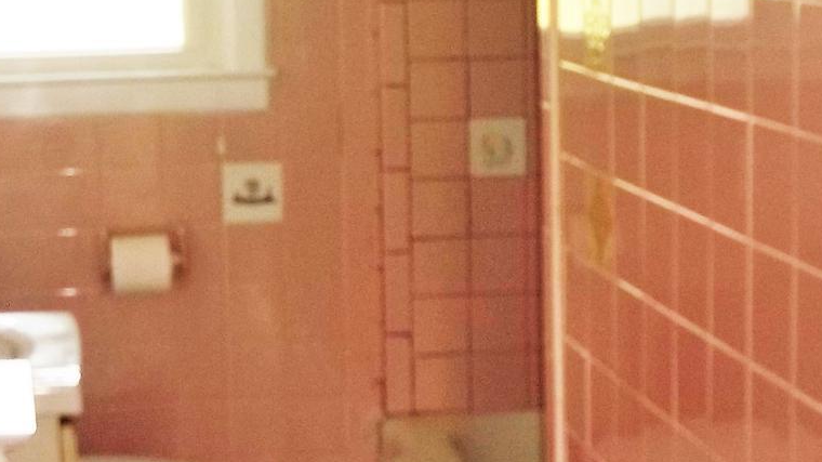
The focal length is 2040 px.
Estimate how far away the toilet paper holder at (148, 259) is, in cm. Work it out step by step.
Edge pixels: (108, 261), (180, 261)
True span ≈ 13.0 cm
Span in pixels = 180 − 108 = 72 px
Depth = focal length × true span ÷ span in pixels = 2040 × 13.0 ÷ 72 = 368.3 cm
